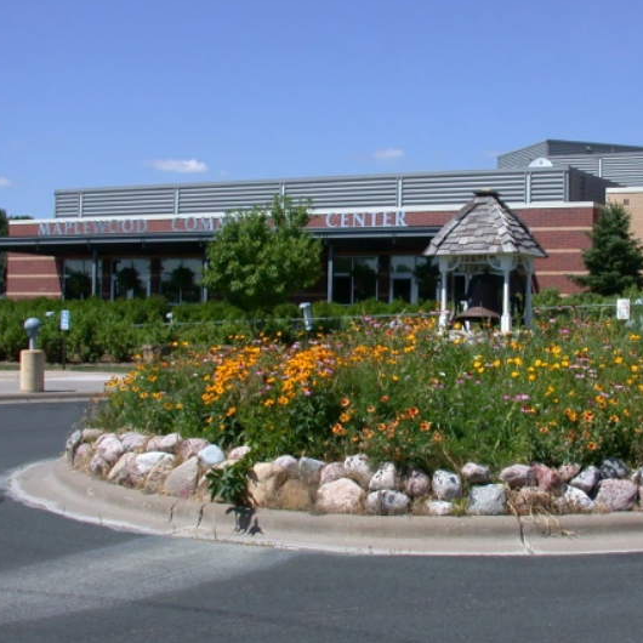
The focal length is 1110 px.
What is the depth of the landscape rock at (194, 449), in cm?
942.2
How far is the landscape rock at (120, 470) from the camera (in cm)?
964.8
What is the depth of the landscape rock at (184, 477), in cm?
907.8
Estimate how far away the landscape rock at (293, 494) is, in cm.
857.8
